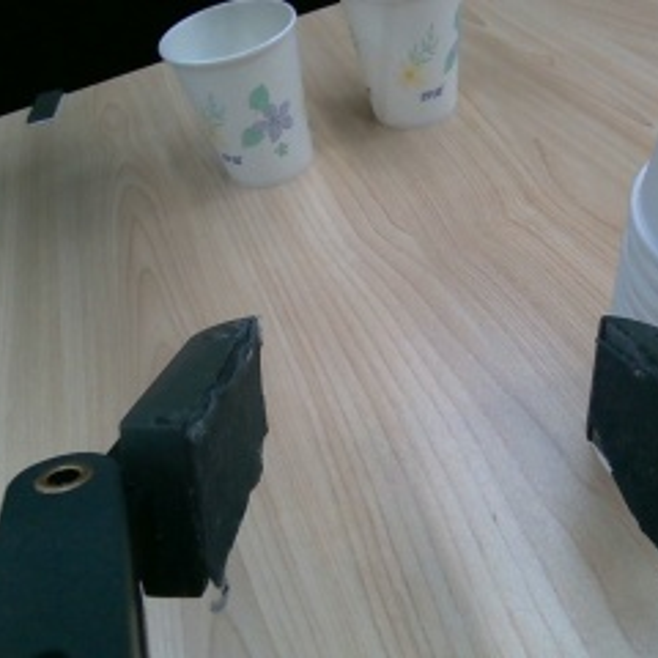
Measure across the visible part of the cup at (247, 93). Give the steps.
Real size ≈ 5.8 cm
Endpoints: (191, 101), (303, 87)
Size in the image = √((303 − 191)² + (101 − 87)²) = 113 px
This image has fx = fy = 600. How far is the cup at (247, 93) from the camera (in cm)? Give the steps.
Distance from the camera = focal length × real size / size in the image = 600 × 5.8 / 113 = 30.8 cm
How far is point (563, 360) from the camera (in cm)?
23.5
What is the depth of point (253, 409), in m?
0.092
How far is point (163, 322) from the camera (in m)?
0.286
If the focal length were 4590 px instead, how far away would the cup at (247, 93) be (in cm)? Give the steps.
Distance from the camera = focal length × real size / size in the image = 4590 × 5.8 / 113 = 235.6 cm
